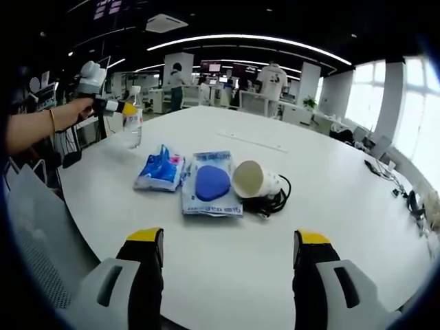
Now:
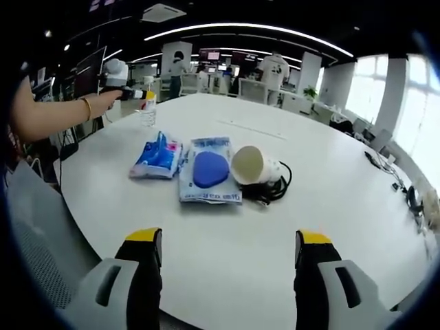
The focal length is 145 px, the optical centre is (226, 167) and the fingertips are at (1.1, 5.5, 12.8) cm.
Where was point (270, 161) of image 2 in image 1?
[270, 175]
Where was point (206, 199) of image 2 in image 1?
[208, 211]
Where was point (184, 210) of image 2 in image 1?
[187, 222]
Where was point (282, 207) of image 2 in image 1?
[282, 219]
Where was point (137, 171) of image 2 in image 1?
[140, 183]
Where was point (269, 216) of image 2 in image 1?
[270, 228]
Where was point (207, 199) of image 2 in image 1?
[210, 212]
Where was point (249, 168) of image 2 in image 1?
[250, 182]
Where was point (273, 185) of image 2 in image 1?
[273, 198]
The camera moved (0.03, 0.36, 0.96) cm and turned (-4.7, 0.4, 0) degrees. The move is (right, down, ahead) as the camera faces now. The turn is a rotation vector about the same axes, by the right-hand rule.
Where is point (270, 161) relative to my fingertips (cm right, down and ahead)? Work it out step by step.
Match in image 1: (270, 175)
Lens distortion: small
Corrected for the turn = (270, 175) rotated by (4.7, -0.4, 0) degrees = (269, 163)
Disparity in y = 163 - 161 = 2 px, too small to triangulate
Depth by eye ≈ 24.3 cm
Right of the camera ≈ 7.6 cm
Down from the camera ≈ -1.1 cm
Offset = (right, down, depth) - fingertips = (7.6, -1.1, 24.3) - (1.1, 5.5, 12.8) = (6.5, -6.6, 11.5) cm
Between the fingers? no
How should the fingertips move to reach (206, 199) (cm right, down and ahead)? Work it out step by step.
Match in image 1: (208, 211)
Lens distortion: small
Corrected for the turn = (208, 211) rotated by (4.7, -0.4, 0) degrees = (207, 198)
Disparity in x = 207 - 206 = 1 px, too small to triangulate
Depth by eye ≈ 22.1 cm
Right of the camera = (x - centre x) × depth / focal length = (206 - 226) × 22.1 / 145 = -3.0 cm
Down from the camera = (y - centre y) × depth / focal length = (199 - 167) × 22.1 / 145 = 4.9 cm
Offset = (right, down, depth) - fingertips = (-3.0, 4.9, 22.1) - (1.1, 5.5, 12.8) = (-4.1, -0.6, 9.3) cm
Between the fingers? no
